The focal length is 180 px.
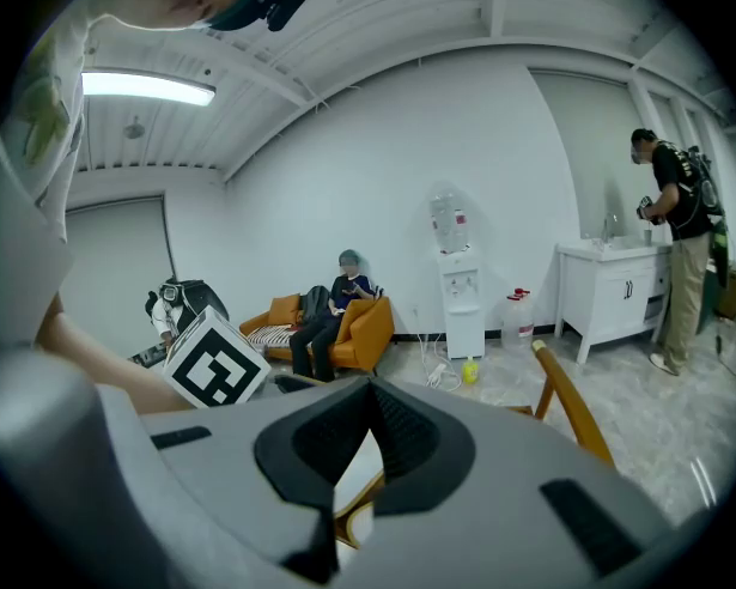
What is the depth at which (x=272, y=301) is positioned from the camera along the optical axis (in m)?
2.243

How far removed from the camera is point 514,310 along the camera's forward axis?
112.4 cm

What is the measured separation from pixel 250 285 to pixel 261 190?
4.630 ft

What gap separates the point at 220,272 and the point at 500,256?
3401 millimetres

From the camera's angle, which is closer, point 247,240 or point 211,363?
point 211,363

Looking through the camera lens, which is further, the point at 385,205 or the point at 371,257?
the point at 371,257

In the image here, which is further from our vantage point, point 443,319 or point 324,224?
point 324,224

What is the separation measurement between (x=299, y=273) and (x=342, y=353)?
123.3 cm

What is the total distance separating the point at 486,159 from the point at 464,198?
35.8cm

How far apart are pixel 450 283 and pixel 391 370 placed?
2.763 feet

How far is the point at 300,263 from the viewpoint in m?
2.048

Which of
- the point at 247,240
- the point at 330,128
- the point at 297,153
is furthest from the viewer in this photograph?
the point at 247,240

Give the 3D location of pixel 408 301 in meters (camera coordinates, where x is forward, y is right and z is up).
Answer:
(1.661, 0.379, -0.062)

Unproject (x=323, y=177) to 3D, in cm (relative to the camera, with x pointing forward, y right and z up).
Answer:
(162.7, -45.3, 118.7)

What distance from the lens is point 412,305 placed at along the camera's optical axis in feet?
5.452

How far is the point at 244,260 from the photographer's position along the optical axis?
2.483m

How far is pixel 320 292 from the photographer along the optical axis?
1.902m

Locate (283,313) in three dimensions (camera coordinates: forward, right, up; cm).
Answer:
(205.0, -101.7, -22.4)

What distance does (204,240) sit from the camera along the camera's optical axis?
6.643 feet

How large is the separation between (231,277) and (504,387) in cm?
374.1

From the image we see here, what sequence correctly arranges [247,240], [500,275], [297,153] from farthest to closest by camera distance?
[247,240] > [297,153] > [500,275]

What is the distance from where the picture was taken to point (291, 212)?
6.247 feet

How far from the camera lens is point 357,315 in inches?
52.62
